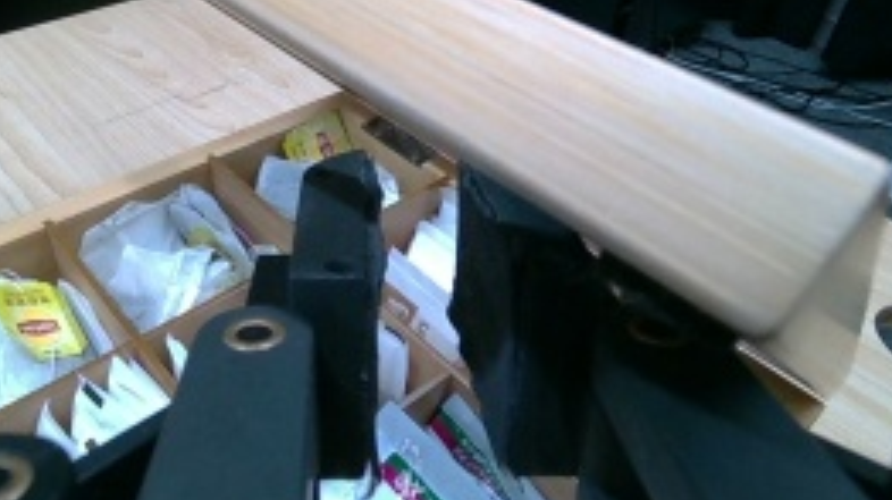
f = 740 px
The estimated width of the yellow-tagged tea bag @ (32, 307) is 21 millimetres.
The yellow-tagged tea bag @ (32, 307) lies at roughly 249 millimetres from the camera.
